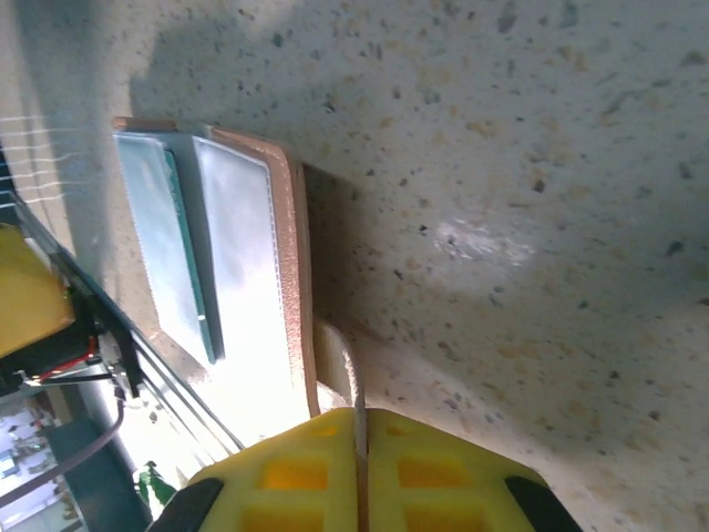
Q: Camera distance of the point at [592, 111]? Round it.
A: 0.07m
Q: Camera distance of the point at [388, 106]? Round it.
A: 0.09m
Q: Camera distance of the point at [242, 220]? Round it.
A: 0.11m
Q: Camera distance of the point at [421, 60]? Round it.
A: 0.08m
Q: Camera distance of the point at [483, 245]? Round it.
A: 0.09m
